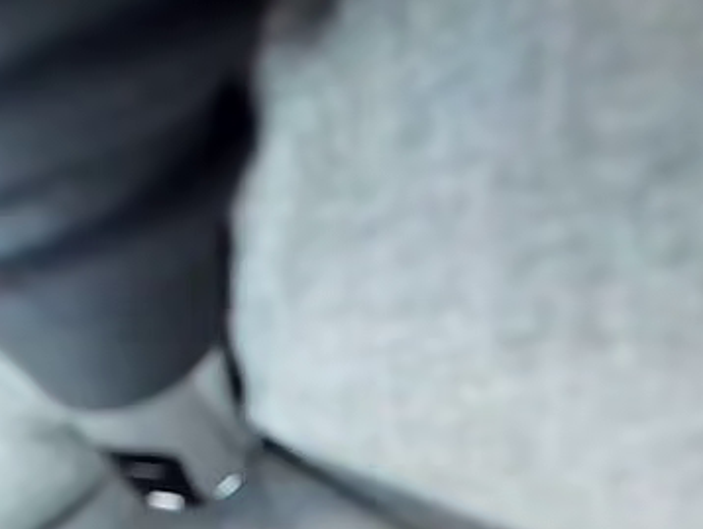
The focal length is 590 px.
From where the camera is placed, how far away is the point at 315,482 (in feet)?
0.277

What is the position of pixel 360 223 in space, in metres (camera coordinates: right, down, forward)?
(0.001, -0.004, 0.064)

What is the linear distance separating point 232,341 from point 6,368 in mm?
28

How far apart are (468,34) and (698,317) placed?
0.033 meters

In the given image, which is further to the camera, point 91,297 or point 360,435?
point 360,435

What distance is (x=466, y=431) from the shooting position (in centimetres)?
6.8

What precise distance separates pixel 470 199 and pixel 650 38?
0.73 inches

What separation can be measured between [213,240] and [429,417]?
0.031 meters

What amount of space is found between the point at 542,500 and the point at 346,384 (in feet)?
0.081

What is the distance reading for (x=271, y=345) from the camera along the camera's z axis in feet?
0.235

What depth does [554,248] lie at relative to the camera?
0.203 ft

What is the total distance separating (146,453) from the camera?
7.5 cm

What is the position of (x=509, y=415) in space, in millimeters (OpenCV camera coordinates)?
(16, 16, 66)

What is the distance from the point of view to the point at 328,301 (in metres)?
0.067

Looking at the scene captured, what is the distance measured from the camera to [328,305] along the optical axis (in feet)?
0.220

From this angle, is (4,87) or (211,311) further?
(211,311)

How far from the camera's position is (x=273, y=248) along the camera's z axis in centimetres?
6.7

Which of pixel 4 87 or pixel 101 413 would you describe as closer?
pixel 4 87

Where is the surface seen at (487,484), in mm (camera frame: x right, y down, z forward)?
(15, 25, 71)

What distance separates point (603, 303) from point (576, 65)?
21 millimetres

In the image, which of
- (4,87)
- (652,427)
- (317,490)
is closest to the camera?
(4,87)

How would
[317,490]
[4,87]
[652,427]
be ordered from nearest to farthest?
[4,87], [652,427], [317,490]

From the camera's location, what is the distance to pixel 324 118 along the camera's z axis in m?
0.063
